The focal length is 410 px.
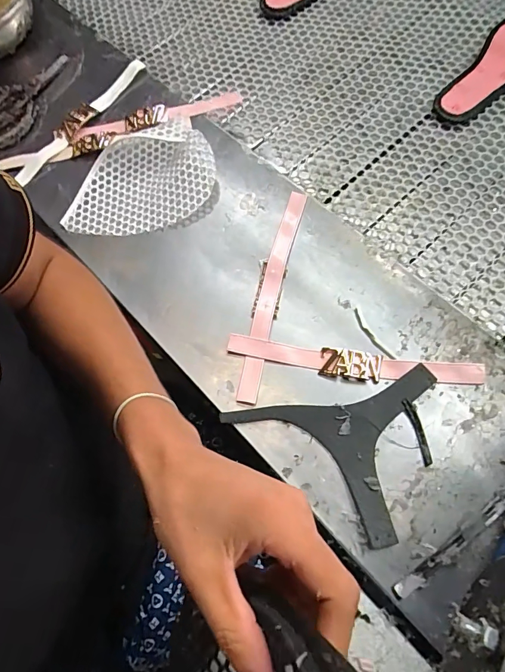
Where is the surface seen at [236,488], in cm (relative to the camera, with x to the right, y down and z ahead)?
(-0.8, 7.7, 20.1)

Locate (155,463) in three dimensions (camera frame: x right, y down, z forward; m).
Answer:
(-0.055, 0.072, 0.227)

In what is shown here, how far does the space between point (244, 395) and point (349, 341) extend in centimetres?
12.2

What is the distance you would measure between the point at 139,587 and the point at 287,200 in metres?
0.476

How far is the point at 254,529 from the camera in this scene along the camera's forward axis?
0.611 ft

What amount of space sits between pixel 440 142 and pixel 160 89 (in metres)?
0.382

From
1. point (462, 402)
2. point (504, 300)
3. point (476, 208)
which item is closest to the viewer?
point (462, 402)

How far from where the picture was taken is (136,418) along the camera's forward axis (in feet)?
0.816

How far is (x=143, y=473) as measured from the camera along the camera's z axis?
0.225 m

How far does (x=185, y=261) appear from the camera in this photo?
0.482 m

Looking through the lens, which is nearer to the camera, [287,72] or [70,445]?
[70,445]

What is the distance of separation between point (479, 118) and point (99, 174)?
0.492 m

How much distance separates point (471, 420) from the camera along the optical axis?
0.385 m

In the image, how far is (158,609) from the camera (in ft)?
1.351

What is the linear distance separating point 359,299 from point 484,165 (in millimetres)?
256

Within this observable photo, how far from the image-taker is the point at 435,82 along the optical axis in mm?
575

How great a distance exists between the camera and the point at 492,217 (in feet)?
1.613

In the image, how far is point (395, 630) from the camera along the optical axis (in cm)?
33.2

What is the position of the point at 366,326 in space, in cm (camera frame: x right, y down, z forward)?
(12.0, -0.9, 42.7)

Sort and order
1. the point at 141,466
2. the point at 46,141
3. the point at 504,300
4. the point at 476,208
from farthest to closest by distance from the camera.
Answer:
the point at 46,141
the point at 476,208
the point at 504,300
the point at 141,466

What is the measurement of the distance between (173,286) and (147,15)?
50.1cm

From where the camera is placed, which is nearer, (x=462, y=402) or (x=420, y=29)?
(x=462, y=402)
